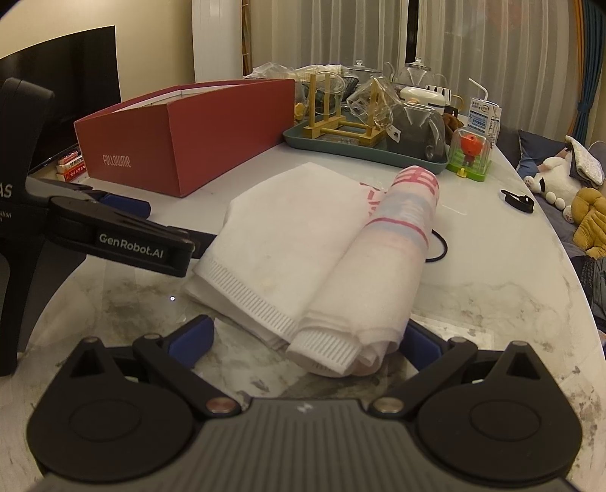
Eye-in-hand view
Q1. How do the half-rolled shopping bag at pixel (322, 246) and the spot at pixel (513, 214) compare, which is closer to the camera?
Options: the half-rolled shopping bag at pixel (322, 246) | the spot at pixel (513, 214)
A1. the half-rolled shopping bag at pixel (322, 246)

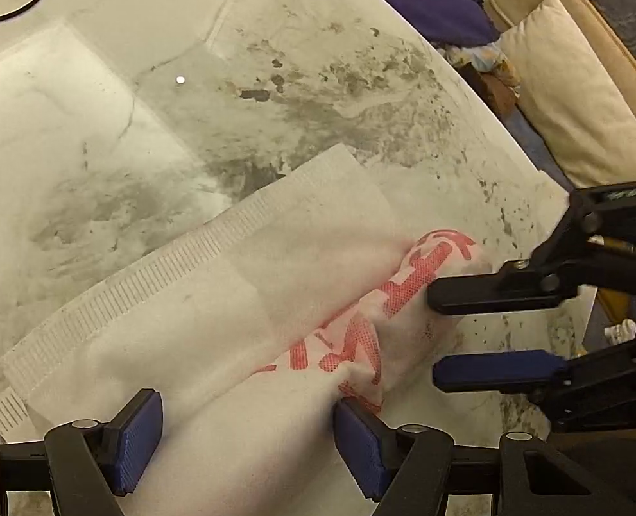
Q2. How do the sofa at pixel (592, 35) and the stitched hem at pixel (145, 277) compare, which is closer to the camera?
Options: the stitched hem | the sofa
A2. the stitched hem

